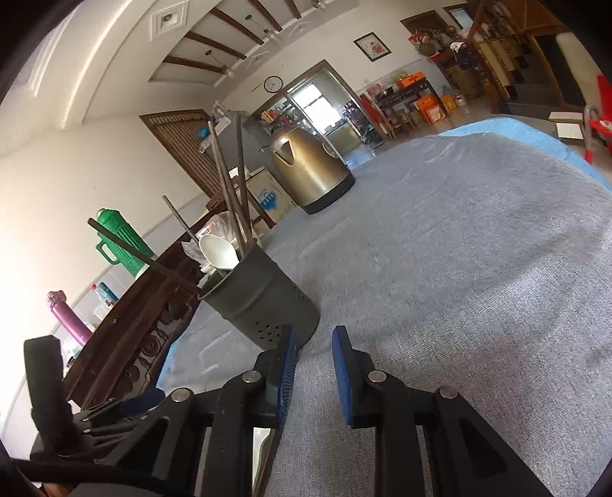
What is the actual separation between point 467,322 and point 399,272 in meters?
0.094

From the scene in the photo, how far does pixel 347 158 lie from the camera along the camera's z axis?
155.00 inches

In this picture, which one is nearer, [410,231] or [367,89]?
[410,231]

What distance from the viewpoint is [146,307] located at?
0.542 meters

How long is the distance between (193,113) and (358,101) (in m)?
2.911

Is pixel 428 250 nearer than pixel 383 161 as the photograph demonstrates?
Yes

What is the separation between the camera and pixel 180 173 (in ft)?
7.268

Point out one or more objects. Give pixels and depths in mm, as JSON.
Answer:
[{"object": "holder", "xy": [260, 294], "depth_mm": 210}]

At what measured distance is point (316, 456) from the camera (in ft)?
0.404

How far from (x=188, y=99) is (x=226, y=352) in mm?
4074

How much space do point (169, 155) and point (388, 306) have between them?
290.5 centimetres

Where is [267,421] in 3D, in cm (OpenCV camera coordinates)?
(-1.3, 4.8, 6.2)

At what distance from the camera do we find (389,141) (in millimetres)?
3458

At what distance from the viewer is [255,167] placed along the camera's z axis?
269.2 cm

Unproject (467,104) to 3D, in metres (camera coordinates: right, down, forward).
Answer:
(2.687, -2.768, 2.500)

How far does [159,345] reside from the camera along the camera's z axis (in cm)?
53.7

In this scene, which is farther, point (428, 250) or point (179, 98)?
point (179, 98)

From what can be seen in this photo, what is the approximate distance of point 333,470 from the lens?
0.352 ft
